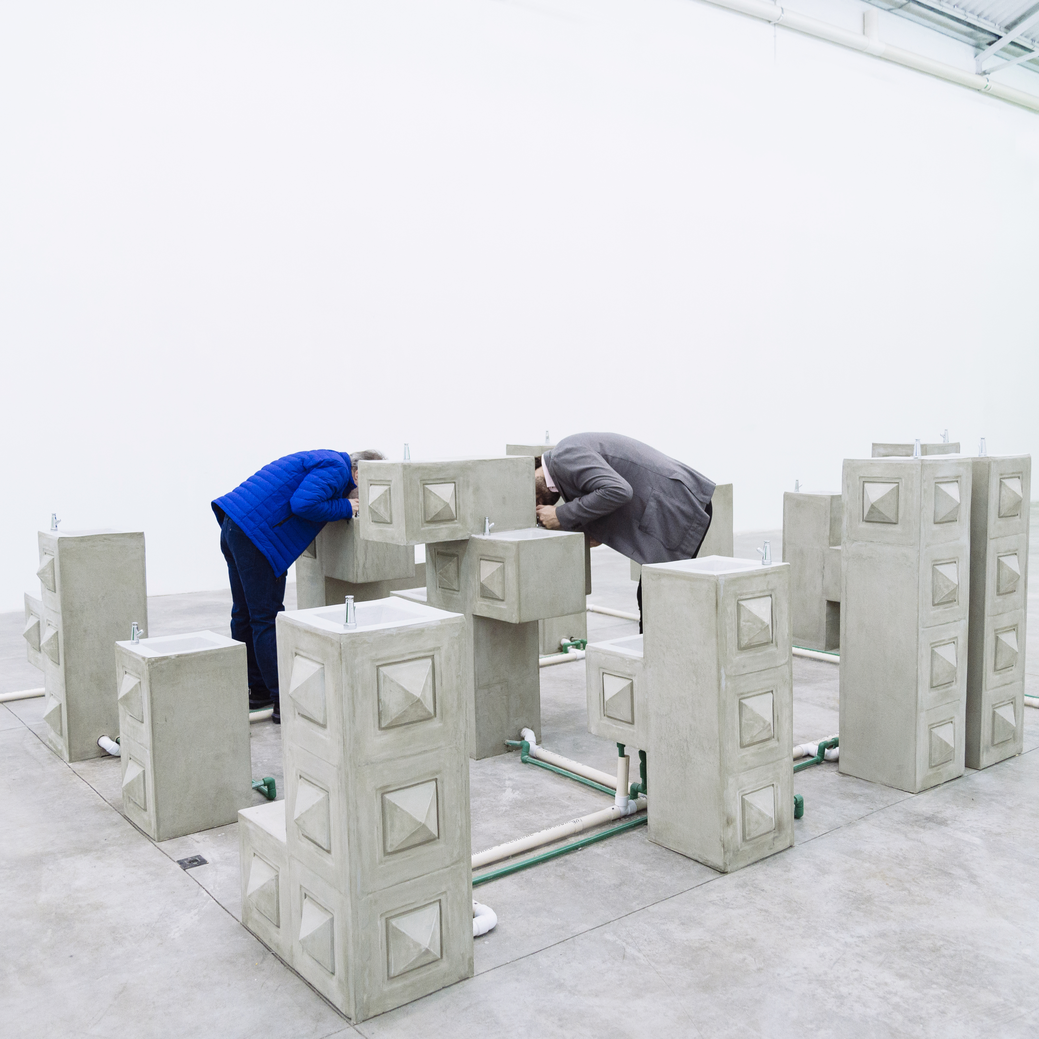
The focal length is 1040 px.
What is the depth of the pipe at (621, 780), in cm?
359.0
